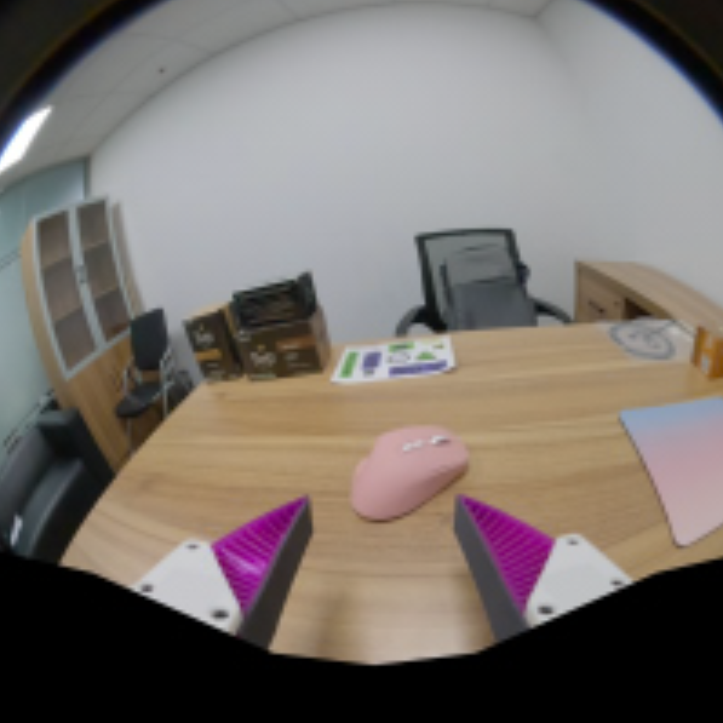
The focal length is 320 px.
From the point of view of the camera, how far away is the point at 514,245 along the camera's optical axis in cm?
114.7

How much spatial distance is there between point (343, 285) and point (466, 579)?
1.704 meters

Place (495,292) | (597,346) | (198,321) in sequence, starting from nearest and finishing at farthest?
(597,346), (198,321), (495,292)

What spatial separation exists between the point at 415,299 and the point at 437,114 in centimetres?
109.2

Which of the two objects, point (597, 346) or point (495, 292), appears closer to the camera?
point (597, 346)

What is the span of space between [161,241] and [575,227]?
2640 mm

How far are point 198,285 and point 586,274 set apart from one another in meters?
2.203

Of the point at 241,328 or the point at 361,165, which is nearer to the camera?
the point at 241,328

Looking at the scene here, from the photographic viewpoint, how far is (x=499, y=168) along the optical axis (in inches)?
52.74

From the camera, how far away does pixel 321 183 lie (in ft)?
5.018

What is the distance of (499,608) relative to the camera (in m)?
0.069

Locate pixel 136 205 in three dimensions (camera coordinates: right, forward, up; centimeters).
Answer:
(-169.2, 167.4, 118.9)

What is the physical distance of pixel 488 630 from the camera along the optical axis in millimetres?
142

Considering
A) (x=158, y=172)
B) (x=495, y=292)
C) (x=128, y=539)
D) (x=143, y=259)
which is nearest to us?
(x=128, y=539)

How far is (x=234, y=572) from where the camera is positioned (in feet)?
0.269

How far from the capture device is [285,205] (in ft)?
5.279

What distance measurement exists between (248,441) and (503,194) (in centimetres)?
167.6

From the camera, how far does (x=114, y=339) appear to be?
1.732m

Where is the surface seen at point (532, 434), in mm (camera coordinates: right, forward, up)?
(190, 311, -79)

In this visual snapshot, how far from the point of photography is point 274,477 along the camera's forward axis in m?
0.336

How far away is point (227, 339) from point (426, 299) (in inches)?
34.03

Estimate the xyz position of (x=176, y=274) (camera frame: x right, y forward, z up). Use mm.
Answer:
(-1292, 1881, 620)
